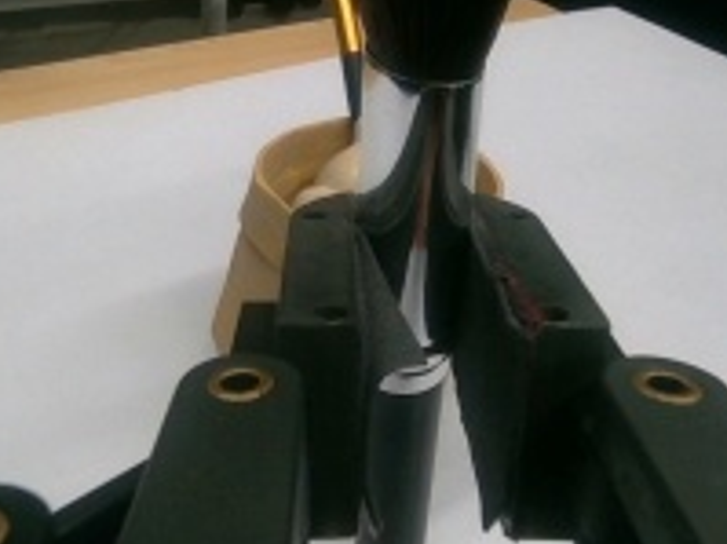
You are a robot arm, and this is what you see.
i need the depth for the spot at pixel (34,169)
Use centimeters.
Close to 34.5 cm.

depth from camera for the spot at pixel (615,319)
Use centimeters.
Looks like 32.1 cm.

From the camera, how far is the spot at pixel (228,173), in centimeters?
Close to 36.6 cm.

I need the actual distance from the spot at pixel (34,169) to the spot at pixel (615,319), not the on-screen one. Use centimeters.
About 25.6 cm apart.

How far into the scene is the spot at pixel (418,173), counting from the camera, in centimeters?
7.8 cm, roughly.

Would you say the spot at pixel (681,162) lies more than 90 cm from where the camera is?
No.

